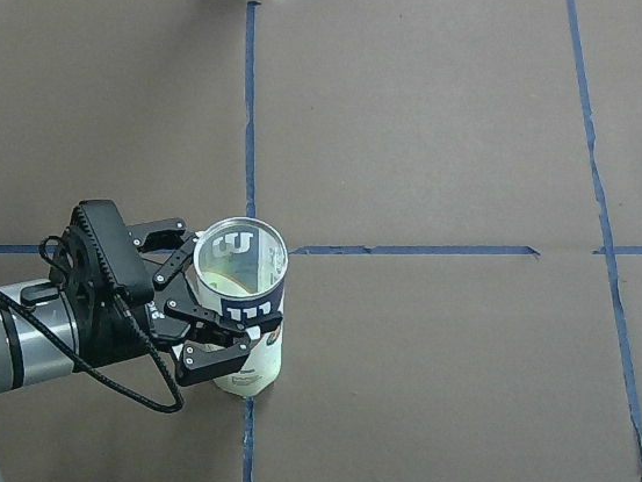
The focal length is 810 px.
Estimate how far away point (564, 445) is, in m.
0.82
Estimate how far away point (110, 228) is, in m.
0.56
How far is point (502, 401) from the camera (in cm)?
83.9
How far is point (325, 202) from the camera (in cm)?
92.5
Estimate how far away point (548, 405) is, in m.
0.84
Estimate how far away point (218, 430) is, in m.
0.82
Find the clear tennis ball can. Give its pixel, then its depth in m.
(240, 264), 0.736 m
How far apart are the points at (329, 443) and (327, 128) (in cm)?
37.9
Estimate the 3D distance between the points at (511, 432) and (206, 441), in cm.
31.1
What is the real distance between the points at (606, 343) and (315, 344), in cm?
30.8
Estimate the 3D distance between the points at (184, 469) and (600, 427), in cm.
42.5
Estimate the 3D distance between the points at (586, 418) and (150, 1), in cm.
72.2
